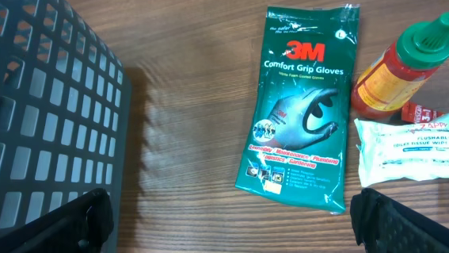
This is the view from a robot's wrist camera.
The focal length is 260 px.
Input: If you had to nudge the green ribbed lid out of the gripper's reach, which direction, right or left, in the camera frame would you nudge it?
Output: right
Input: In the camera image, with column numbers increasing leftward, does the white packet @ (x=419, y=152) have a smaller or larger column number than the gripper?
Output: smaller
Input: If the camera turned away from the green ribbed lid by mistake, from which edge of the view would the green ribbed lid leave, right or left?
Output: right
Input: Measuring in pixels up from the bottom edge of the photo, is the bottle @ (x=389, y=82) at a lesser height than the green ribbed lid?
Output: yes
